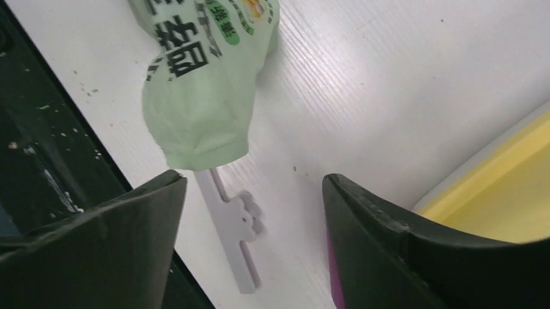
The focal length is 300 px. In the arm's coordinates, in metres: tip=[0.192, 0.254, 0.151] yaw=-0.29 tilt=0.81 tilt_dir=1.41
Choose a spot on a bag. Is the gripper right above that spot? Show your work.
Bag: pixel (191, 15)
Where the gripper would land: (275, 148)
Offset right in the picture ≈ -0.023 m
Offset up in the picture ≈ 0.071 m
Picture right, in the arm's axes = (cos(yaw), sin(yaw)) = (cos(-0.29), sin(-0.29)) = (0.958, -0.286)
Picture up, in the arm's axes = (-sin(yaw), cos(yaw)) = (0.286, 0.958)
Move = offset right × picture right + offset up × picture up = -0.023 × (0.958, -0.286) + 0.071 × (0.286, 0.958) = (-0.002, 0.075) m
Target = tip + move = (0.192, 0.254) + (-0.002, 0.075) = (0.190, 0.329) m
Length of the move = √((-0.002)² + 0.075²) = 0.075 m
Lined up (within 0.02 m)? 0.075 ≥ 0.02, so no
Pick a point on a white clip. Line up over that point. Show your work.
White clip: pixel (234, 211)
Where the gripper would land: (275, 148)
Offset right in the picture ≈ -0.039 m
Offset up in the picture ≈ -0.064 m
Picture right, in the arm's axes = (cos(yaw), sin(yaw)) = (cos(-0.29), sin(-0.29)) = (0.958, -0.286)
Picture up, in the arm's axes = (-sin(yaw), cos(yaw)) = (0.286, 0.958)
Move = offset right × picture right + offset up × picture up = -0.039 × (0.958, -0.286) + (-0.064) × (0.286, 0.958) = (-0.056, -0.050) m
Target = tip + move = (0.192, 0.254) + (-0.056, -0.050) = (0.136, 0.204) m
Length of the move = √((-0.056)² + (-0.050)²) = 0.075 m
Lined up already (within 0.02 m)? 0.075 ≥ 0.02, so no
